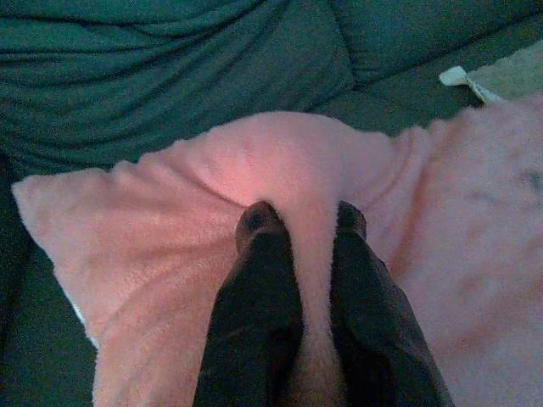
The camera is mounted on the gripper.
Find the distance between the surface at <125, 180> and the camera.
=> 5.2 inches, roughly.
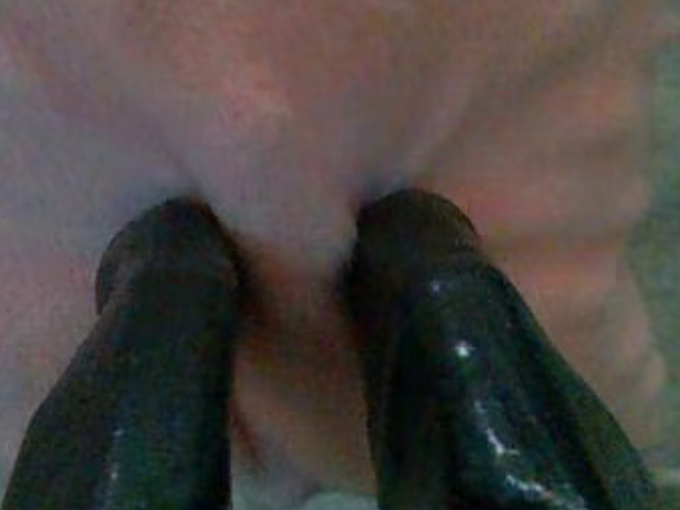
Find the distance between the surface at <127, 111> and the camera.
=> 3.2 inches, roughly.
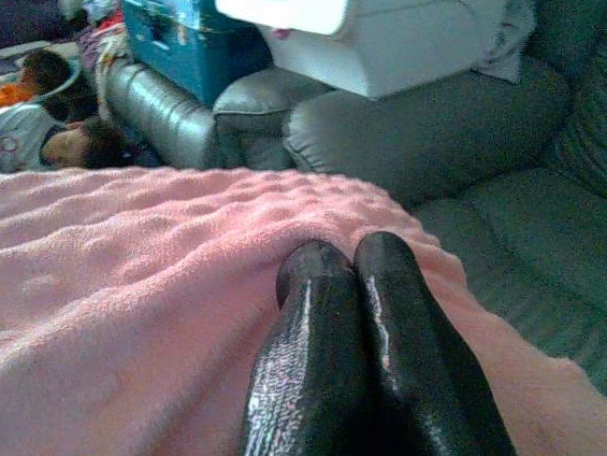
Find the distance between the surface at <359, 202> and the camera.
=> 6.2 inches, roughly.
